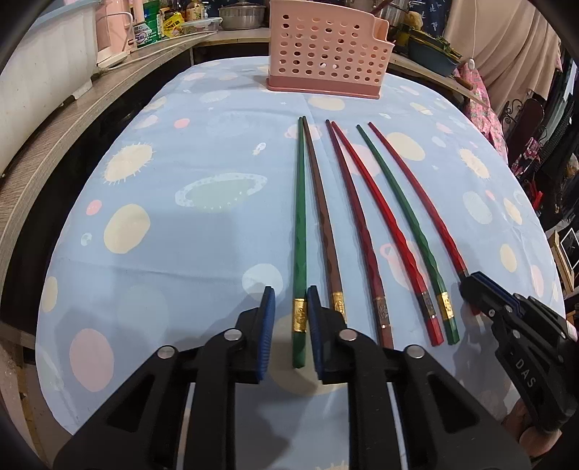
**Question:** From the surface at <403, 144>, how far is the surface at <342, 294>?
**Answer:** 20.5cm

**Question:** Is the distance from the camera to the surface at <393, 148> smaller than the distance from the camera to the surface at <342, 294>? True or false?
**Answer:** false

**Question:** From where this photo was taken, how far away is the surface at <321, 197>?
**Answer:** 17.0cm

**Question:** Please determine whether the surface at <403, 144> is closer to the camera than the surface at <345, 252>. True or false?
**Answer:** false

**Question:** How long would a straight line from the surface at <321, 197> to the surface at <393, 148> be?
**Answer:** 12.3cm

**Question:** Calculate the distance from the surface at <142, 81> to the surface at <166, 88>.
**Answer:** 5.2cm

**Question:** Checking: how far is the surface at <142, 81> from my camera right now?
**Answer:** 25.8cm

